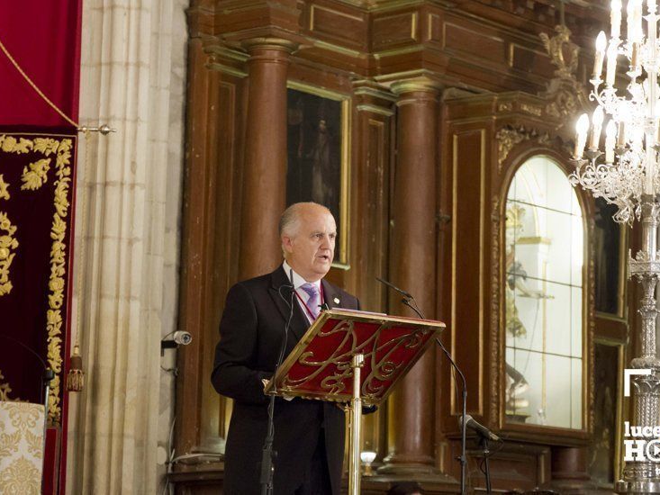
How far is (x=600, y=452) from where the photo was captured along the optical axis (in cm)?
1643

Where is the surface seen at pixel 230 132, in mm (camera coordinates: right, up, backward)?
(-562, 645, -12960)

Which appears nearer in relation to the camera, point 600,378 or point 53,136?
point 53,136

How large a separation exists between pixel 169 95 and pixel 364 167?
6.53 feet

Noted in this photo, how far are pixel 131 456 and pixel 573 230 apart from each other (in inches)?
188

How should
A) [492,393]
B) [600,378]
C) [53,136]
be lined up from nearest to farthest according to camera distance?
[53,136] → [492,393] → [600,378]

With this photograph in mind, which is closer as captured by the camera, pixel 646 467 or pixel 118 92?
pixel 118 92

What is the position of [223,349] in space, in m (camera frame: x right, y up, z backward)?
(-0.35, -0.34, -7.65)

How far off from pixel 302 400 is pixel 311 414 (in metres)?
0.06

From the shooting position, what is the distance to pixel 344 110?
1402 cm

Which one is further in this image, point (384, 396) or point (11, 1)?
point (11, 1)

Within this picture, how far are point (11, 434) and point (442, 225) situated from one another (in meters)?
5.22

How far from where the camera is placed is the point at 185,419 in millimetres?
12398

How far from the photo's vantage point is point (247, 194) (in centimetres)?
1264

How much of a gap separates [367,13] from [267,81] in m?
1.63

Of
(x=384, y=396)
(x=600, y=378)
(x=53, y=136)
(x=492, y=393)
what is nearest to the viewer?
(x=384, y=396)

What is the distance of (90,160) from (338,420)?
13.9 ft

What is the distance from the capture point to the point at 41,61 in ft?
37.6

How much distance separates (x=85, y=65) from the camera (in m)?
11.7

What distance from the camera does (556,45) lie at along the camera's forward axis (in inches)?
595

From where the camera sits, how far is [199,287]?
12589 mm

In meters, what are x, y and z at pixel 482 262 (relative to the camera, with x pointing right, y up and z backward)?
(0.93, -0.09, -14.07)

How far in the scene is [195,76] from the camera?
1276 centimetres
